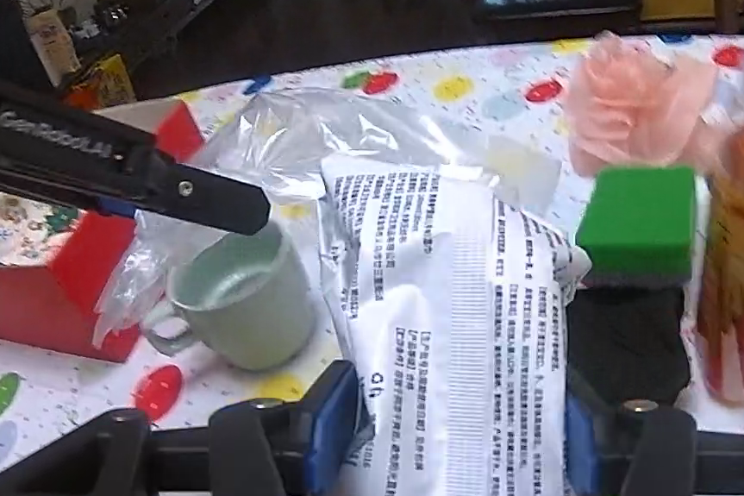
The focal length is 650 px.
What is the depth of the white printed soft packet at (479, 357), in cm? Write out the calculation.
True size ≈ 4.4 cm
Endpoints: (350, 357), (565, 357)
Size in pixels = 565 - 350 = 215 px
Depth = focal length * true size / size in pixels = 650 * 4.4 / 215 = 13.3 cm
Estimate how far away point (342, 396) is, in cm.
11.6
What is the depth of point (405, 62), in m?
0.716
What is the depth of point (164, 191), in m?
0.173
